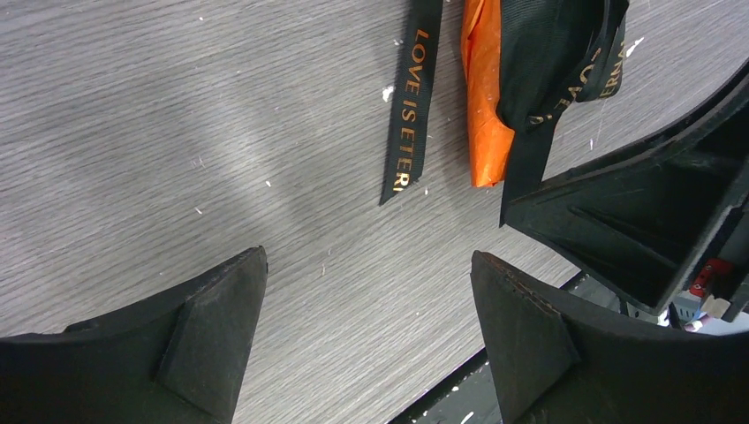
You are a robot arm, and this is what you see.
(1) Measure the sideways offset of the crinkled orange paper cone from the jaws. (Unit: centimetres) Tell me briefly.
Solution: It's 6.6 cm right.
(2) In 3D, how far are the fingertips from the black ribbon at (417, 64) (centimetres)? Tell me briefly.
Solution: The black ribbon at (417, 64) is 12.6 cm away.
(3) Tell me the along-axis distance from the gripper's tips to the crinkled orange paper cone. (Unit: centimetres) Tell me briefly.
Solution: About 8.1 cm, forward only.
